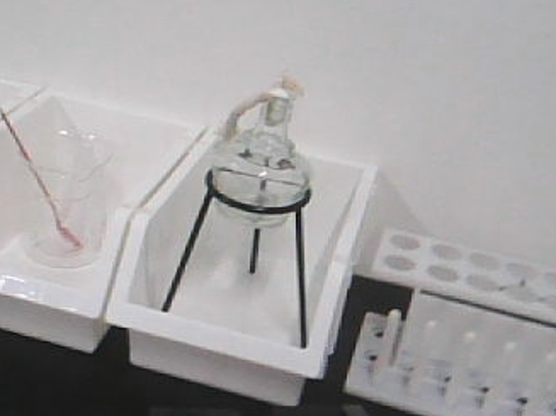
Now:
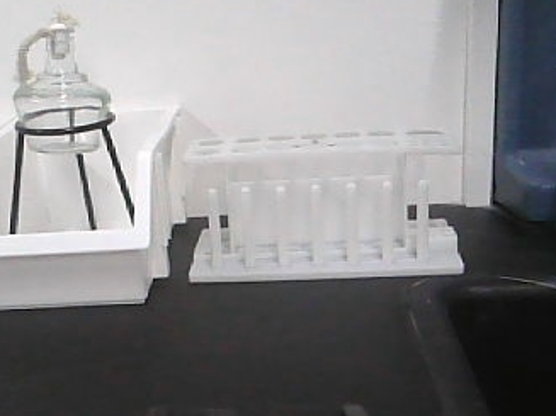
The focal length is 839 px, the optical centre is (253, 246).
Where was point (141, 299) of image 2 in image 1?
[291, 405]
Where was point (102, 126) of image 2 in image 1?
[297, 208]
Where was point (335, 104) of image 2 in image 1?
[552, 211]
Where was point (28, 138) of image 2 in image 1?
[215, 201]
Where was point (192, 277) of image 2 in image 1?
[348, 387]
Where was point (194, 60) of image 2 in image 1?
[411, 124]
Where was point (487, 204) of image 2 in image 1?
out of view
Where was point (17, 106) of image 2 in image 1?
[216, 157]
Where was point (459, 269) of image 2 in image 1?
out of view
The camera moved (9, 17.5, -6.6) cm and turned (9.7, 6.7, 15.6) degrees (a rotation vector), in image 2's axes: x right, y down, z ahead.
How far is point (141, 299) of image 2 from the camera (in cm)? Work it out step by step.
Match in image 1: (291, 405)
Lens distortion: small
Corrected for the turn = (291, 405) rotated by (-9.7, -6.7, -15.6) degrees = (256, 553)
Parallax in y = 553 − 299 = 254 px
Pixels from centre = 553 − 246 = 307 px
Depth = (focal length × move down − pixels from centre × move ahead) / parallax = (839 × 17.5 − 307 × (-6.6)) / 254 = (14682.5 − (-2026.2)) / 254 = 16708.7 / 254 = 65.8 cm
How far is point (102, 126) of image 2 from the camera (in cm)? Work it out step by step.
Match in image 1: (297, 208)
Lens distortion: small
Corrected for the turn = (297, 208) rotated by (-9.7, -6.7, -15.6) degrees = (207, 352)
Parallax in y = 352 − 126 = 226 px
Pixels from centre = 352 − 246 = 106 px
Depth = (focal length × move down − pixels from centre × move ahead) / parallax = (839 × 17.5 − 106 × (-6.6)) / 226 = (14682.5 − (-699.6)) / 226 = 15382.1 / 226 = 68.1 cm
